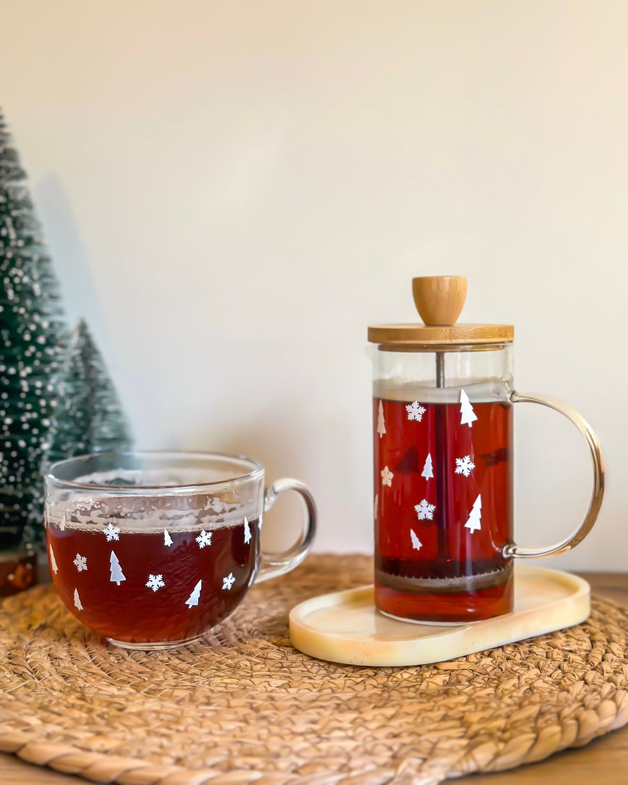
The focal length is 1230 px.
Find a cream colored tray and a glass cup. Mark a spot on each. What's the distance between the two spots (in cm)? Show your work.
Cream colored tray: pixel (433, 642), depth ~ 63.0 cm
Glass cup: pixel (163, 541), depth ~ 63.5 cm
Offset across the image ~ 14.9 cm
Depth offset = 63.5 - 63.0 = 0.5 cm
Straight-line distance = sqrt(offset across the image**2 + depth offset**2) = sqrt(14.9**2 + 0.5**2) = 14.9 cm
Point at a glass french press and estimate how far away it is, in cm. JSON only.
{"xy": [451, 461], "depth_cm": 65.1}
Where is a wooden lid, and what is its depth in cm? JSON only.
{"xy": [440, 318], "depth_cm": 65.8}
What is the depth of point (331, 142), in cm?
79.4
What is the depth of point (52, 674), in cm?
62.8
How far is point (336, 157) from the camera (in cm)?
79.5
